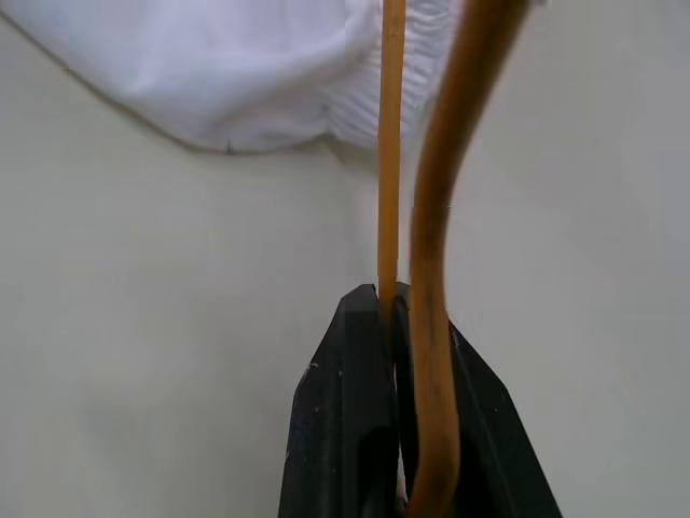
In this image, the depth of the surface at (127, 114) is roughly 13 centimeters.
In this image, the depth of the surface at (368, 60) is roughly 13 centimeters.
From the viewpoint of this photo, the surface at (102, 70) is 12 centimeters away.
